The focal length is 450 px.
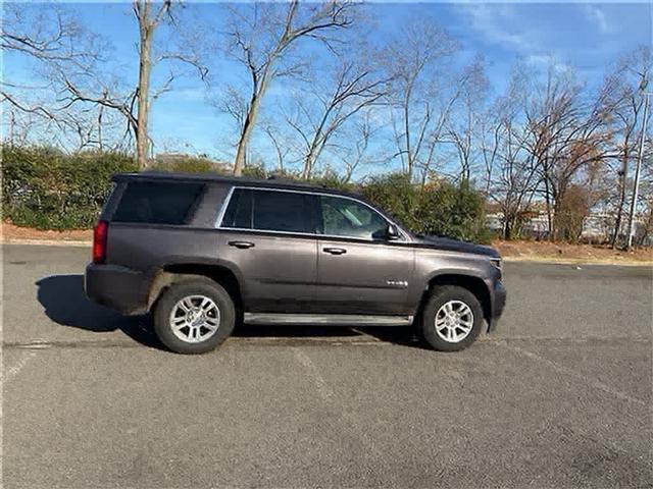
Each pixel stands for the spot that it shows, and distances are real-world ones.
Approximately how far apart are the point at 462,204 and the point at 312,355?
12469 millimetres

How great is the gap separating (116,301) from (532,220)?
59.1ft

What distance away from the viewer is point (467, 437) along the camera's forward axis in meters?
3.40

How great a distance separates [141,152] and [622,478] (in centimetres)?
1827

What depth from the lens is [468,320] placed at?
210 inches

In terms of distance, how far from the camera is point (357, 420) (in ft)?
11.7

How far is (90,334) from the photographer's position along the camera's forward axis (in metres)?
5.20

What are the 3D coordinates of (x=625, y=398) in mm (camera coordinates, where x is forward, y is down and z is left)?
(4297, 1473, -2854)

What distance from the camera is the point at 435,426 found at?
354cm

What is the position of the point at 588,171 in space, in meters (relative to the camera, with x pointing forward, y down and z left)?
(19.38, -3.13, -11.25)

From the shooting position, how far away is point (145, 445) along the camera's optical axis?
304cm

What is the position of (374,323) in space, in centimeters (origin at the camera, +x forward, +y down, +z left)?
(521, 91, -56)

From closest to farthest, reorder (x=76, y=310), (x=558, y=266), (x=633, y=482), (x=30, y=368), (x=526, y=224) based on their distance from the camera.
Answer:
(x=633, y=482) < (x=30, y=368) < (x=76, y=310) < (x=558, y=266) < (x=526, y=224)

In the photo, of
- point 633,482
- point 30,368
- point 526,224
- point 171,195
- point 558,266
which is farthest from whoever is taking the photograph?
point 526,224

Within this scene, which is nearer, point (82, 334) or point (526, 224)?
point (82, 334)

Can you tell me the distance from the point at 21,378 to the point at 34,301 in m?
2.99

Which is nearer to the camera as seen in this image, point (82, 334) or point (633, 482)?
point (633, 482)

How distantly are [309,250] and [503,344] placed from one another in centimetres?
287

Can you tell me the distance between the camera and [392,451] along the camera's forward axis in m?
3.15

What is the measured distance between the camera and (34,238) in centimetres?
1344

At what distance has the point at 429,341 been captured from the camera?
5273mm

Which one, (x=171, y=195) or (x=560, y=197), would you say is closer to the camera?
(x=171, y=195)

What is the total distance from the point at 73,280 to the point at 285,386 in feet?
19.0
